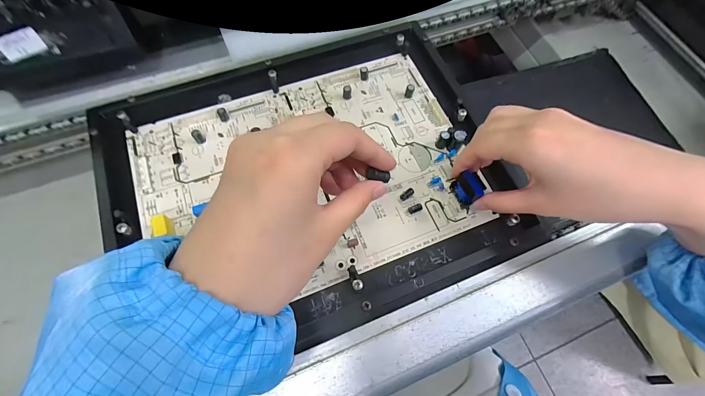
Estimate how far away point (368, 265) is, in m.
0.267
